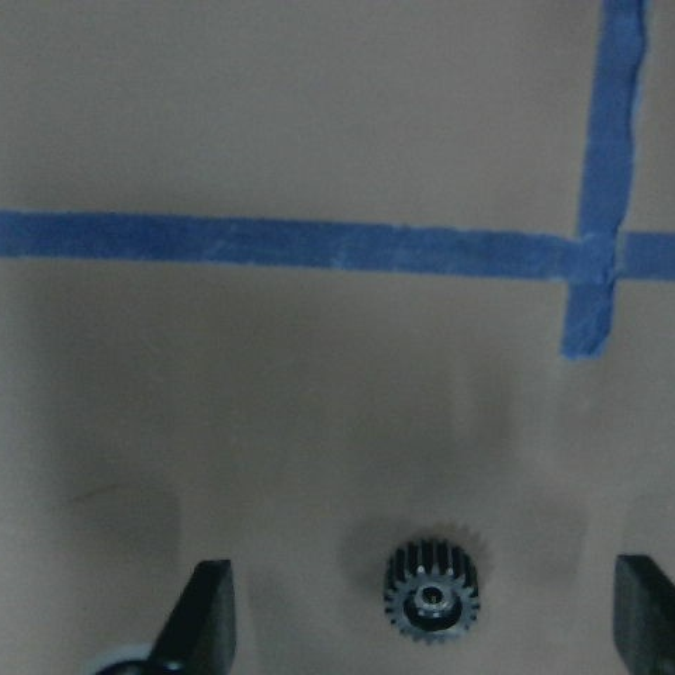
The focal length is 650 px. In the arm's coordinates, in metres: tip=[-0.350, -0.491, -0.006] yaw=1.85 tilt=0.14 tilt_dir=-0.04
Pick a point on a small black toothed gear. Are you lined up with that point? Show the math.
Small black toothed gear: at (432, 603)
Spot straight below the gripper: (419, 574)
Offset right in the image ≈ 0.003 m
Offset up in the image ≈ -0.002 m
Image right, in the arm's axes = (cos(yaw), sin(yaw)) = (cos(1.85), sin(1.85)) = (-0.276, 0.961)
Image up, in the arm's axes = (-sin(yaw), cos(yaw)) = (-0.961, -0.276)
Move = offset right × image right + offset up × image up = 0.003 × (-0.276, 0.961) + (-0.002) × (-0.961, -0.276) = (0.001, 0.003) m
Target = tip + move = (-0.350, -0.491) + (0.001, 0.003) = (-0.349, -0.488) m
Length of the move = √(0.001² + 0.003²) = 0.003 m
Lined up (within 0.02 m)? 0.003 < 0.02, so yes
